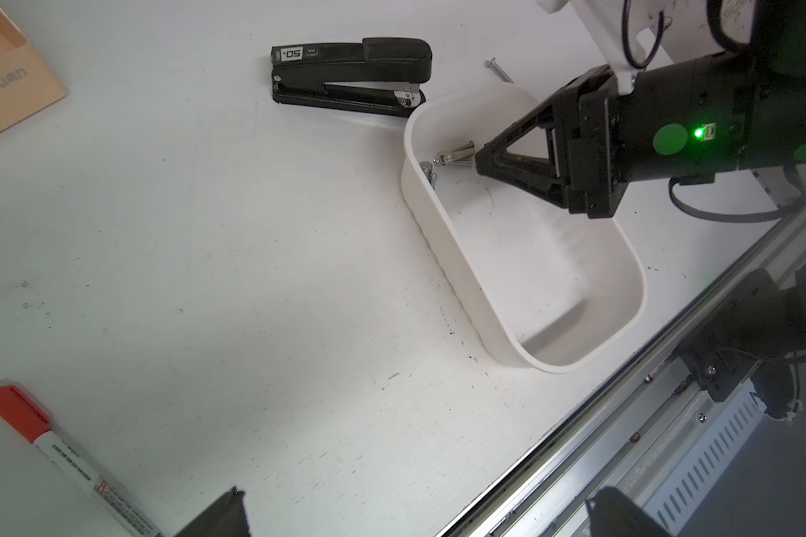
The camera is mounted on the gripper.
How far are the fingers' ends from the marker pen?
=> Approximately 292 mm
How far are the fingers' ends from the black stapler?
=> Approximately 355 mm
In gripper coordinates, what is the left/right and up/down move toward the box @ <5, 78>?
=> 294 mm to the left, 109 mm up
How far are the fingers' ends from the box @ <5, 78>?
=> Approximately 387 mm
